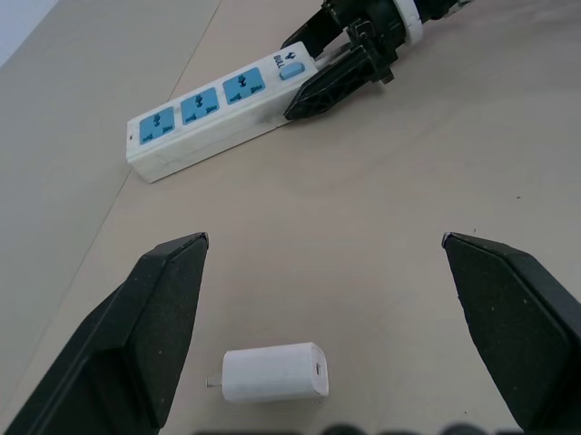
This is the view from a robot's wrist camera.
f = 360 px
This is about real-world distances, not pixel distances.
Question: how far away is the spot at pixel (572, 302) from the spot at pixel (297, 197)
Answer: Approx. 0.211 metres.

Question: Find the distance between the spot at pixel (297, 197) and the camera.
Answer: Approx. 0.267 metres.

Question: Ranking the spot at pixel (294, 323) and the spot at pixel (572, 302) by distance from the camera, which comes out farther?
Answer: The spot at pixel (294, 323).

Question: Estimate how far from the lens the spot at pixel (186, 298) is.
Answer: Approx. 0.084 metres.

